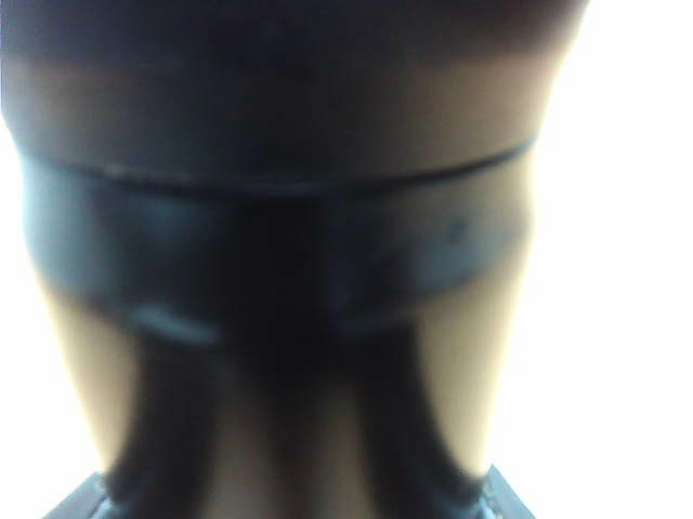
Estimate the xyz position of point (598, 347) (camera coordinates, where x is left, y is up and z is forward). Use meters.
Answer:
(-0.142, -0.052, 0.286)

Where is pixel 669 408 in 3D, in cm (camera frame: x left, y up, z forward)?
(-16.0, -7.6, 24.9)

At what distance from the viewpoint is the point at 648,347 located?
11.29 inches

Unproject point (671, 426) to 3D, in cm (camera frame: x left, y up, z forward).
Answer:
(-15.4, -8.2, 23.9)

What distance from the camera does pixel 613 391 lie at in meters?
0.257

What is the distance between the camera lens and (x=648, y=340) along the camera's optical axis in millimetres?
292

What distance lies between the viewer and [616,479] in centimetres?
21.4

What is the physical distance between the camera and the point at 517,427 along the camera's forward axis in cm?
23.7

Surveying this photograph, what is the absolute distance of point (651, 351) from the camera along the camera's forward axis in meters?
0.284

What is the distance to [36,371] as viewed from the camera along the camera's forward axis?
25.8 centimetres

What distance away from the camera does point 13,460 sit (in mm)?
216

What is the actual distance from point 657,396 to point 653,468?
0.160 ft

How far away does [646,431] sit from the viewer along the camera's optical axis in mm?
236
